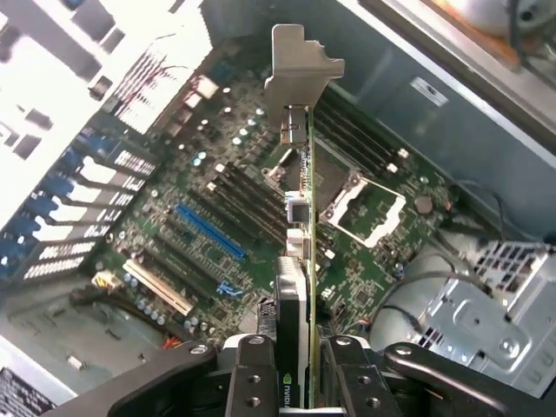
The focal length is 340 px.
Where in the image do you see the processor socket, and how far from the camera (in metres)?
(370,209), 0.381 metres

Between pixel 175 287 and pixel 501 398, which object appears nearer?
pixel 501 398

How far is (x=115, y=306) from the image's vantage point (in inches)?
14.14

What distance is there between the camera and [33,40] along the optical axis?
1.043ft

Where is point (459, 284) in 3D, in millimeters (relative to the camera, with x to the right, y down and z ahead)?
(160, 63, 299)

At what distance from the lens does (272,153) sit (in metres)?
0.380

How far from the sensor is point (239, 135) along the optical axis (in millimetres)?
380

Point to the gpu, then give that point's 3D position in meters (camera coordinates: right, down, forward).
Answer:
(302, 216), at (0.011, 0.002, 0.148)

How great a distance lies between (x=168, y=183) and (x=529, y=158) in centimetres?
33.3

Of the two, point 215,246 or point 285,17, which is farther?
point 215,246

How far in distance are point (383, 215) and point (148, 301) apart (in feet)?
0.907

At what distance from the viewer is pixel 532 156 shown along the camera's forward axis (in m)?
0.248

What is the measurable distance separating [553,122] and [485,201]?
0.156 metres

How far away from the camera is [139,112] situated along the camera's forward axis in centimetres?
30.8

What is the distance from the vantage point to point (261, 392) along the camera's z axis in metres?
0.078

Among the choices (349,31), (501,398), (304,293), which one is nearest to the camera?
(501,398)

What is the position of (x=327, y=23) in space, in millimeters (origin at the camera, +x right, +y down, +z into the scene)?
(42, -155, 280)

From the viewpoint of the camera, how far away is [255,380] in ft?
0.278

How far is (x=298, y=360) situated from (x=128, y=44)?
227 mm
